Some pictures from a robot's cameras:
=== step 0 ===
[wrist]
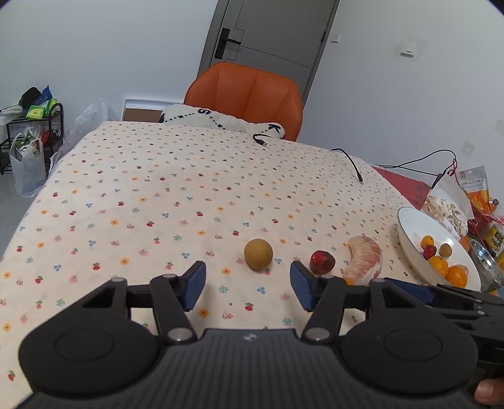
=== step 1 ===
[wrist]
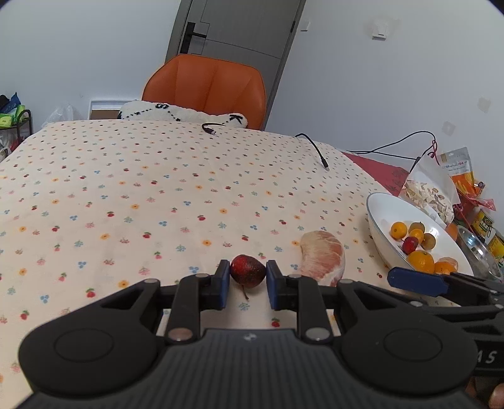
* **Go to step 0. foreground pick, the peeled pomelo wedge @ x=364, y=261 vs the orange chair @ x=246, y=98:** the peeled pomelo wedge
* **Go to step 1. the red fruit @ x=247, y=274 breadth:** 2.4 cm
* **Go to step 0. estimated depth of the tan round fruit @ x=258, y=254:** 20.0 cm
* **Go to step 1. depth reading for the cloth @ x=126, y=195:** 21.9 cm
